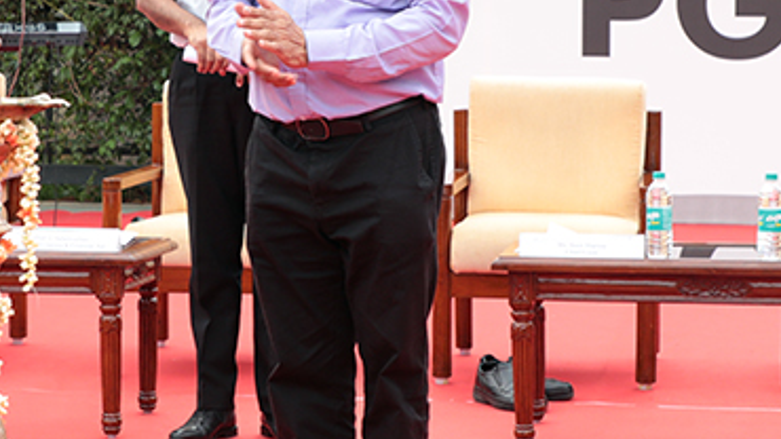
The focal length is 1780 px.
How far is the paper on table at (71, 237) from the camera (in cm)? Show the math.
Opposite edges: (7, 234), (133, 239)
Actual size across the line of sight ≈ 37.1 cm
Apparent size = sqrt((133 - 7)^2 + (239 - 234)^2) = 126 px
Distance from the camera = focal length * actual size / apparent size = 1780 * 37.1 / 126 = 524.1 cm
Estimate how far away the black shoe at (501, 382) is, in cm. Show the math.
Opposite edges: (477, 368), (571, 398)
Actual size across the line of sight ≈ 29.8 cm
Apparent size = sqrt((571 - 477)^2 + (398 - 368)^2) = 99 px
Distance from the camera = focal length * actual size / apparent size = 1780 * 29.8 / 99 = 535.8 cm
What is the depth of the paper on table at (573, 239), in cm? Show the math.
Opposite edges: (518, 240), (644, 243)
Actual size across the line of sight ≈ 36.7 cm
Apparent size = sqrt((644 - 518)^2 + (243 - 240)^2) = 126 px
Distance from the camera = focal length * actual size / apparent size = 1780 * 36.7 / 126 = 518.5 cm
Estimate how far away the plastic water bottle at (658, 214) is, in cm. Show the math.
Opposite edges: (659, 170), (658, 258)
Actual size across the line of sight ≈ 26.0 cm
Apparent size = sqrt((659 - 658)^2 + (258 - 170)^2) = 88 px
Distance from the camera = focal length * actual size / apparent size = 1780 * 26.0 / 88 = 525.9 cm
